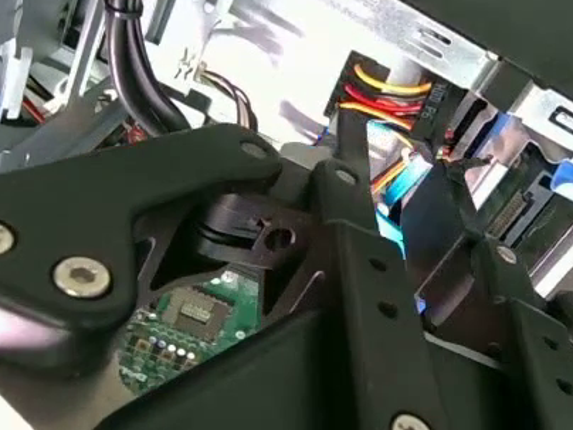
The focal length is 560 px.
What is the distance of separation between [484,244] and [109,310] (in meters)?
0.082

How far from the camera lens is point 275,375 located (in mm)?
72

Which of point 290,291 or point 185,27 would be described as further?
point 185,27

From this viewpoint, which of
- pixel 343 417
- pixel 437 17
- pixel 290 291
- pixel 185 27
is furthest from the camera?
pixel 185 27

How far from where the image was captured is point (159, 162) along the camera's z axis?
0.096 meters

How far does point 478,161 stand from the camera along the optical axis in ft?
0.601

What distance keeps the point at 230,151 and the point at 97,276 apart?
0.043m

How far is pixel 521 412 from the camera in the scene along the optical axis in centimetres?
7.8

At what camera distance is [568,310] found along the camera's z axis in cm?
11.0

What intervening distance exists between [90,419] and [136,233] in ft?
0.088

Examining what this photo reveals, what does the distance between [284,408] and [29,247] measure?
3.6cm

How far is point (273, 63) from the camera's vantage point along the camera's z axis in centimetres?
32.5

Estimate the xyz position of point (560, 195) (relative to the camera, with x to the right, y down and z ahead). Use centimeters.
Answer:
(9.0, -0.6, 17.5)

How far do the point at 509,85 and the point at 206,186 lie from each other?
9.4cm

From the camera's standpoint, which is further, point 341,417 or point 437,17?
point 437,17

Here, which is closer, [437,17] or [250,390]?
[250,390]

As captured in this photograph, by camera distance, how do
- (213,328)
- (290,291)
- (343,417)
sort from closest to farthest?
(343,417) → (290,291) → (213,328)

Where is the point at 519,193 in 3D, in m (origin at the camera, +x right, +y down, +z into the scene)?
(0.079, -0.007, 0.182)

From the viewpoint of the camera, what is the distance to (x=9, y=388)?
6.8cm

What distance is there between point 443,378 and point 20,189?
0.213 feet

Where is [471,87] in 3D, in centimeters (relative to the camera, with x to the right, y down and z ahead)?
(5.1, -3.5, 14.9)

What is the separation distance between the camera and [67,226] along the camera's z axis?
0.076 m

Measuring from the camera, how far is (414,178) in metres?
0.261
